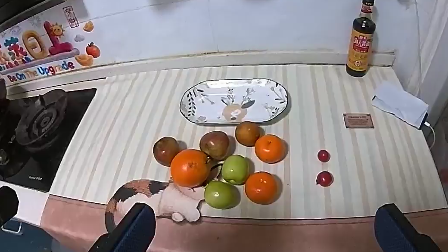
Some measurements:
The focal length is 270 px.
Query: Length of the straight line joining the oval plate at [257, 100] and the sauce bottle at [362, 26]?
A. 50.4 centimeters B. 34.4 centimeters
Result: B
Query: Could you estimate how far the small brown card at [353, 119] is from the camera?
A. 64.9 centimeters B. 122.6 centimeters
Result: A
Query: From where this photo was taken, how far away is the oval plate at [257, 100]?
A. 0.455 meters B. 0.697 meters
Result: B
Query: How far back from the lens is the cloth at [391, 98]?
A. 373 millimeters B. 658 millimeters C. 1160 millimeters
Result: B
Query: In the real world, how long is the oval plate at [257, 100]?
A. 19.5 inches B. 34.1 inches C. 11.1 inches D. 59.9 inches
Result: C
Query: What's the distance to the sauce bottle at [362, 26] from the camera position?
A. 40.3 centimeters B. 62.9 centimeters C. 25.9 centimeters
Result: B
